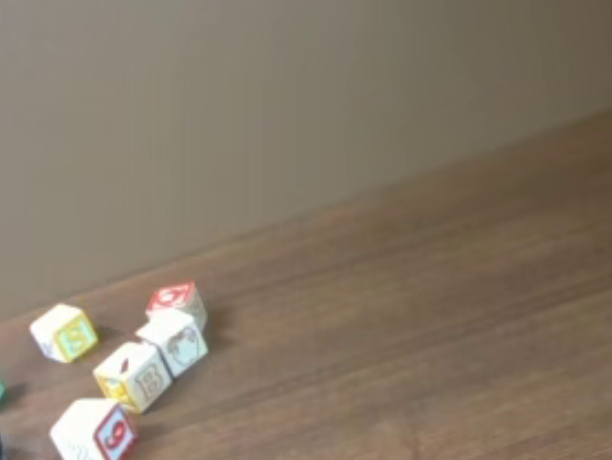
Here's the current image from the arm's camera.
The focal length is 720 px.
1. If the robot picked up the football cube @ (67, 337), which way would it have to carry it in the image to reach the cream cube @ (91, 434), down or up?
Down
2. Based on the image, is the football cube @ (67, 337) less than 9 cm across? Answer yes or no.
Yes
